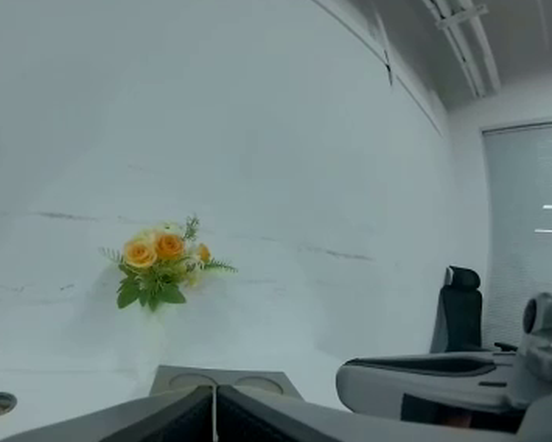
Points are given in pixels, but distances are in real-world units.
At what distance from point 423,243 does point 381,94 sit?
2.620 feet

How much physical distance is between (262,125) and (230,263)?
35.8cm

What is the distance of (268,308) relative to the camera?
22.24 inches

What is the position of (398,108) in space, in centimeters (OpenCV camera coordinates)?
(66.4, -61.1, 124.4)

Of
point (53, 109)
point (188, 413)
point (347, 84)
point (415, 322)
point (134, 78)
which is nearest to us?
point (188, 413)

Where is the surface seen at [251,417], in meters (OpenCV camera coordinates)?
(-0.005, 0.070, 0.066)

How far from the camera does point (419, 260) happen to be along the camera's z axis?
124.6 centimetres

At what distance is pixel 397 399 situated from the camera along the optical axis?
3.52 inches

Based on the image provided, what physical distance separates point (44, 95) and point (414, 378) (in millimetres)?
602

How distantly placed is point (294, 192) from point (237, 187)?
0.179 m

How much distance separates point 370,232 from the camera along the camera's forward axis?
0.899m

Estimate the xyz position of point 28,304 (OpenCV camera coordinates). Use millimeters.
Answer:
(-409, 119, 237)

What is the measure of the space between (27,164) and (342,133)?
2.873 ft

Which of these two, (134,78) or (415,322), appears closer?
(134,78)

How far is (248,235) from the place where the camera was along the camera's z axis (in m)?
0.544

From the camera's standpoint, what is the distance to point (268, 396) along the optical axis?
8.2cm

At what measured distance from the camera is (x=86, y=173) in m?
0.335

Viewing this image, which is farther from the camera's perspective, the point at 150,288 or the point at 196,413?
the point at 150,288

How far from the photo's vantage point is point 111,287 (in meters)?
0.338

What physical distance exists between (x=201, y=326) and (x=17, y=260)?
382 millimetres

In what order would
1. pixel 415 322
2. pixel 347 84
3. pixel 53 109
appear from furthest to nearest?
1. pixel 415 322
2. pixel 347 84
3. pixel 53 109

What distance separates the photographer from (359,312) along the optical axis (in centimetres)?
83.6

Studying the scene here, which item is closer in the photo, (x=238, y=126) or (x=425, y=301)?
(x=238, y=126)
